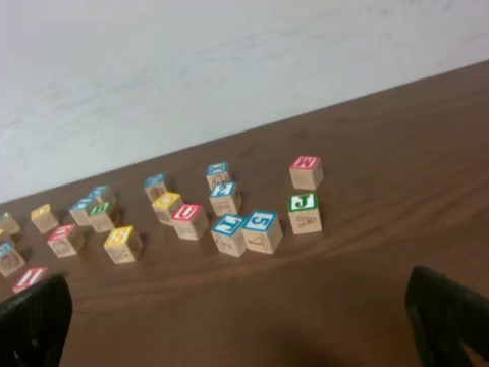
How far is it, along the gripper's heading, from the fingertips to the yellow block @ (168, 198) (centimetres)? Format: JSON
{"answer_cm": 30.9}

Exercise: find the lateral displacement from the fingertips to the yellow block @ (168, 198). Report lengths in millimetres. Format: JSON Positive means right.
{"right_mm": -85}

